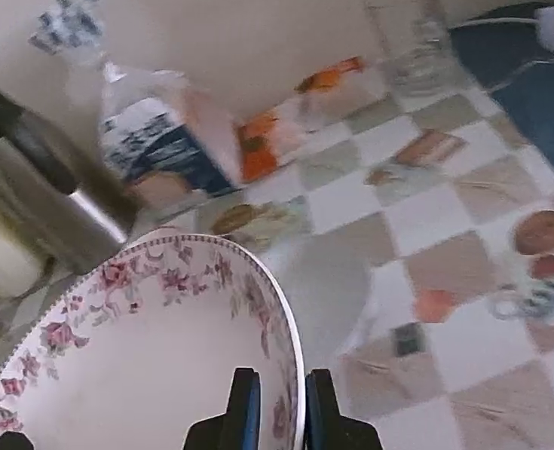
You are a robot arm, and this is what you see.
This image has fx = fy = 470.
Between the surface at (405,427) and the surface at (258,149), the one more in the foreground is the surface at (405,427).
Between the surface at (199,338) and the surface at (334,105), the lens is nearest to the surface at (199,338).
A string stretched from the surface at (407,226) to the surface at (334,105) would measure 20.0 cm.
Measured from the camera, the surface at (407,226) is 37.9 cm away.
